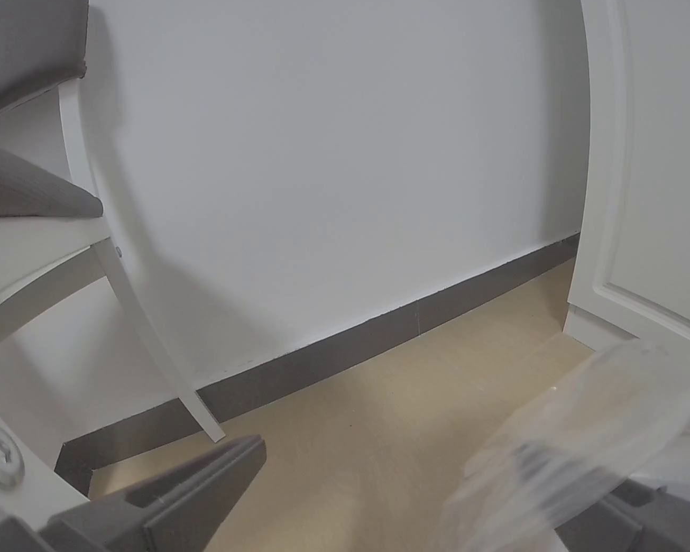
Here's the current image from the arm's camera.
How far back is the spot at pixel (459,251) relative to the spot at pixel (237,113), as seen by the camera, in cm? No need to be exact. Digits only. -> 22
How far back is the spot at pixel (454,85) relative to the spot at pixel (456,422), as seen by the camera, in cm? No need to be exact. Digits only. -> 6
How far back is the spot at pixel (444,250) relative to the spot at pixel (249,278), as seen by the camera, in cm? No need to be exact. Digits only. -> 13
